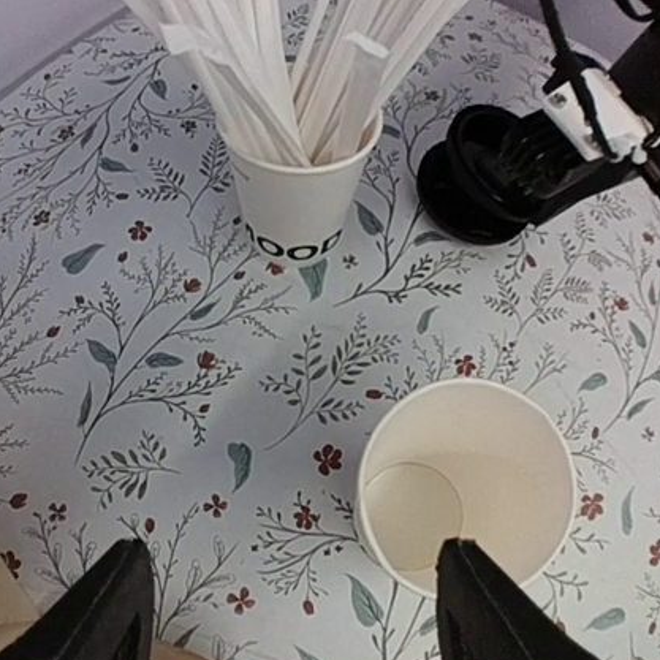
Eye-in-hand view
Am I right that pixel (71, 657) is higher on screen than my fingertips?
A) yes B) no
B) no
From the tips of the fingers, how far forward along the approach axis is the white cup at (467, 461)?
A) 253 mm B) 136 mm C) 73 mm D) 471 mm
B) 136 mm
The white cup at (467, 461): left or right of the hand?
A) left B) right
B) right
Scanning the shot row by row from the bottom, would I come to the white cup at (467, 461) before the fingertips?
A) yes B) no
B) no
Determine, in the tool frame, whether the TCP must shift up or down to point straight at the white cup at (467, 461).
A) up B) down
B) down
